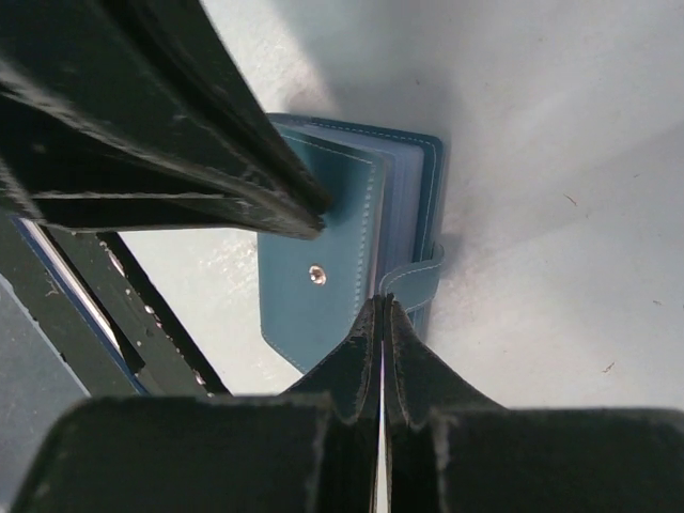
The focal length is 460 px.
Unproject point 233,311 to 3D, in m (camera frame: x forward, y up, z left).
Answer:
(0.264, -0.031, 0.060)

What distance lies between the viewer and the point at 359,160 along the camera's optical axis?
0.496 ft

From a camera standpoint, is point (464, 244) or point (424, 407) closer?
point (424, 407)

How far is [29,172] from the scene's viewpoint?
10.9cm

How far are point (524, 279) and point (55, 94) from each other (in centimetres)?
15.8

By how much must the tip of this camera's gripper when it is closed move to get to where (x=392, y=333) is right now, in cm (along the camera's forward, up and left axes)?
(-4.0, -0.2, 0.1)

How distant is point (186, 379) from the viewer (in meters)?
0.306

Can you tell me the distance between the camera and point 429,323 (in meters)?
0.205

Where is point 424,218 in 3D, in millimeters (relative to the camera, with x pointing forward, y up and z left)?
(178, 15, -33)

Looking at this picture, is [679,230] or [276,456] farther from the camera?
[679,230]

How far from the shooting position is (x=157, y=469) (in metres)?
0.031

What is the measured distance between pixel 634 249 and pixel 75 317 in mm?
339

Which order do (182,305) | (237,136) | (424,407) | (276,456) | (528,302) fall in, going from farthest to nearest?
(182,305)
(528,302)
(237,136)
(424,407)
(276,456)

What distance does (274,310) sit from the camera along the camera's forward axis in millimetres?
202

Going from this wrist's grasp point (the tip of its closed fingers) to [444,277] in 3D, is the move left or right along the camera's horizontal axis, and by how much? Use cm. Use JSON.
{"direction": "right", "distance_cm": 3.0}

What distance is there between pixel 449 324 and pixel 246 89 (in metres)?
0.130

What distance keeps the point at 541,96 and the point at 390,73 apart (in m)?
0.056

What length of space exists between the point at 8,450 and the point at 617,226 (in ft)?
1.914

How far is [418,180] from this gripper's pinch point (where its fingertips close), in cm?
5.2

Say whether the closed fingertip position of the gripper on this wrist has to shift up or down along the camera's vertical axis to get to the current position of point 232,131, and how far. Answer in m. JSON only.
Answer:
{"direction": "up", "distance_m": 0.048}

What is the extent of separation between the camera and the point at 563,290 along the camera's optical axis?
0.170 m

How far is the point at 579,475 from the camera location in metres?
0.029

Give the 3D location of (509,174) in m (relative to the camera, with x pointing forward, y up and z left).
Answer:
(0.165, 0.030, -0.062)

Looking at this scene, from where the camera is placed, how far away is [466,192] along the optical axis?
17.5 centimetres

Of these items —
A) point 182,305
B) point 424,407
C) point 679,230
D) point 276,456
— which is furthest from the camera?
point 182,305

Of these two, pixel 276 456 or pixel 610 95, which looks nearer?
pixel 276 456

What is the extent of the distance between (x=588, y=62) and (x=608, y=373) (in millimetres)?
118
